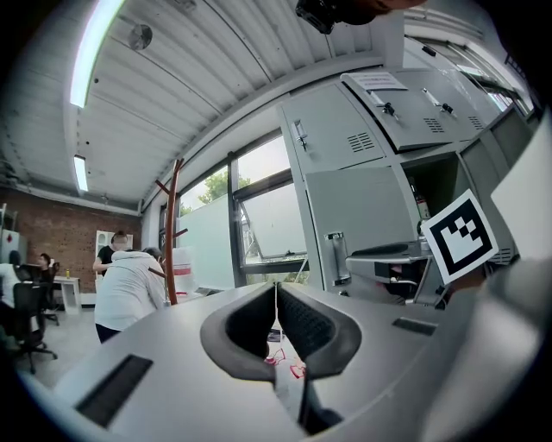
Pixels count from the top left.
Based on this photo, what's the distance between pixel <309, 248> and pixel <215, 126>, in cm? Straight line: 208.4 centimetres.
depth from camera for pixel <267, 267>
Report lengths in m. Maybe 1.295 metres.
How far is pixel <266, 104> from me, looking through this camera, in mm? The camera is 1208 millimetres from pixel <266, 104>.
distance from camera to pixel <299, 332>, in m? Depth: 0.073 metres.
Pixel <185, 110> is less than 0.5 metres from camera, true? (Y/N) N.
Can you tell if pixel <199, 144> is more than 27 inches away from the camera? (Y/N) Y.
